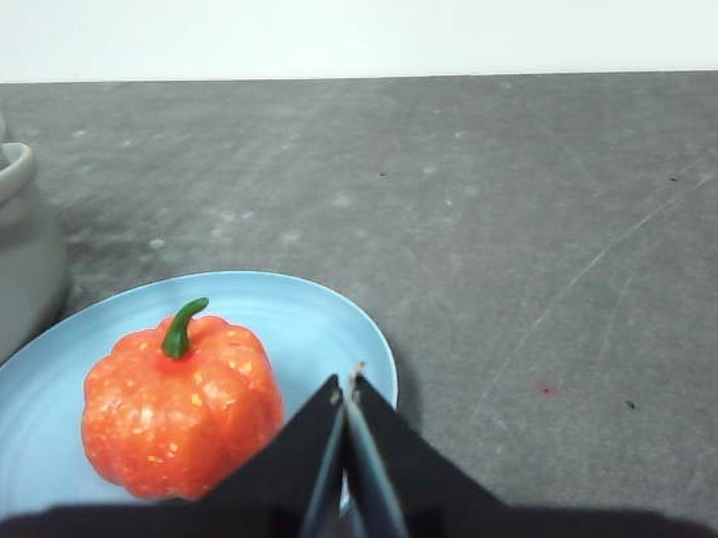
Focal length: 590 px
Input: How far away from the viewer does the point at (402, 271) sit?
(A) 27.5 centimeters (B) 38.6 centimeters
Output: (B) 38.6 centimeters
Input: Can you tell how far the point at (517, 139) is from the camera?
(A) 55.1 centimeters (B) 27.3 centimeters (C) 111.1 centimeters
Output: (A) 55.1 centimeters
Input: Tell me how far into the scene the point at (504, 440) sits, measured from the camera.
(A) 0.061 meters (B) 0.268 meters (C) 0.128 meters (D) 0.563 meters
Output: (B) 0.268 meters
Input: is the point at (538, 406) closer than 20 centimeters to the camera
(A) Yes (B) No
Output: (B) No
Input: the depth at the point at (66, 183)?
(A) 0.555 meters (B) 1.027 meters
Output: (A) 0.555 meters
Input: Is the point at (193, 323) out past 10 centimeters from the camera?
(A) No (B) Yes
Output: (B) Yes
